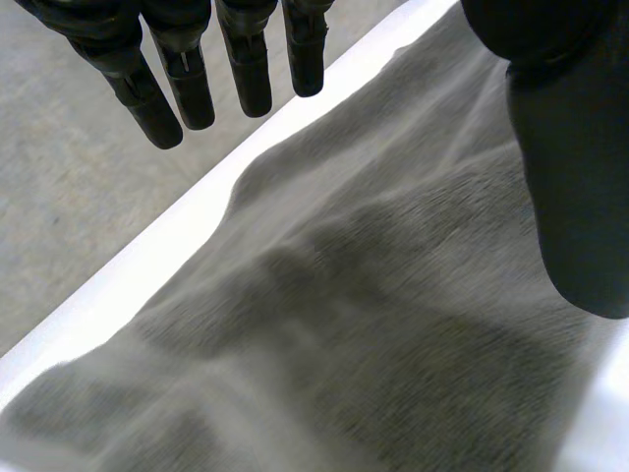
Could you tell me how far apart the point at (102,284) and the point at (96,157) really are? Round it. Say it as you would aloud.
Twenty-one centimetres.

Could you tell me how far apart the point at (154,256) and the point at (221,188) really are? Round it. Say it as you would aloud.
Fourteen centimetres.

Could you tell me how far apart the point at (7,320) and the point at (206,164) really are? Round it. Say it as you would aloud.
Forty centimetres.

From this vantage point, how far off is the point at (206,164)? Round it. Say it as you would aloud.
Seventy-two centimetres.

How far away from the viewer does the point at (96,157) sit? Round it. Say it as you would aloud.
Sixty-two centimetres.

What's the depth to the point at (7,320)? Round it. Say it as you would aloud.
Fifty-nine centimetres.

